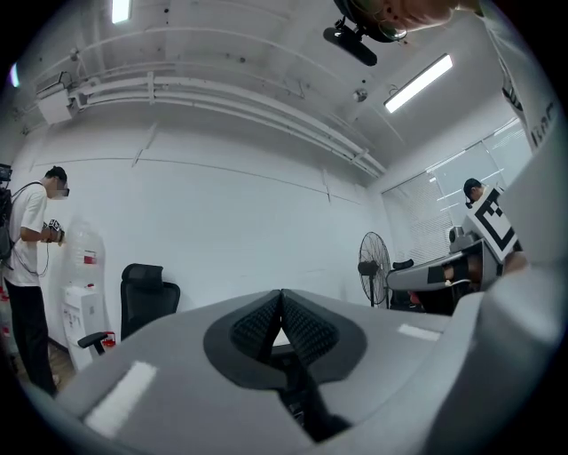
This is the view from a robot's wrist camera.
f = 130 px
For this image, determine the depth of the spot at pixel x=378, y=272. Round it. 134 cm
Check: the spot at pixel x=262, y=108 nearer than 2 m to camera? yes
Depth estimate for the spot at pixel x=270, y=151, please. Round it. 176 cm
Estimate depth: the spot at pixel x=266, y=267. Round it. 124 cm
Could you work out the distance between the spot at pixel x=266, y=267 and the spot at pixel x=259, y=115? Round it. 169 cm
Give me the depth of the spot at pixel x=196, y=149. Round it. 125 cm
